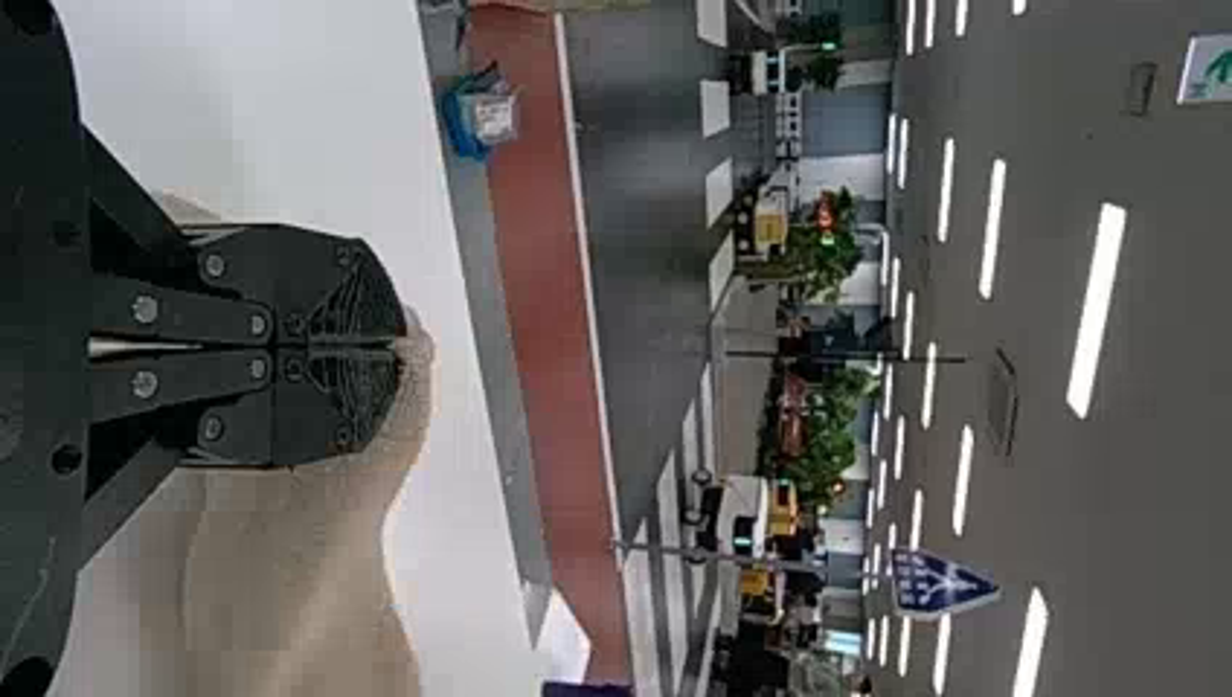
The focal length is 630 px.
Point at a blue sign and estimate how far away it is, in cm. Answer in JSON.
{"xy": [939, 588], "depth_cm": 304.5}
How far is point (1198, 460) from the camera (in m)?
2.704
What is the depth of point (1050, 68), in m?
4.508
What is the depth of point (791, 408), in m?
11.648
